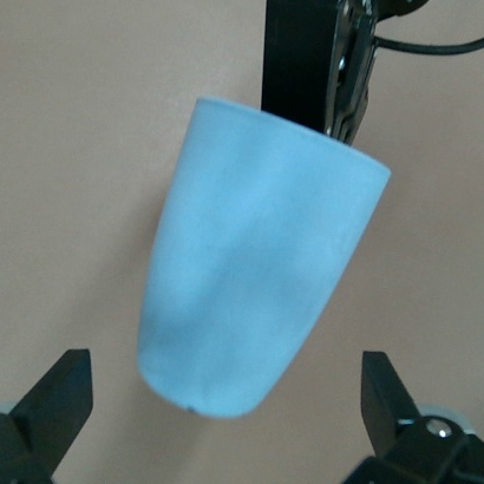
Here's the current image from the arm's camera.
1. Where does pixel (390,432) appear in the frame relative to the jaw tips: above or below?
Below.
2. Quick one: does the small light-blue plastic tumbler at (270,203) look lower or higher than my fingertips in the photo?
Higher.
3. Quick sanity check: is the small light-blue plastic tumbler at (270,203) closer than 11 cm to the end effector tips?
Yes.
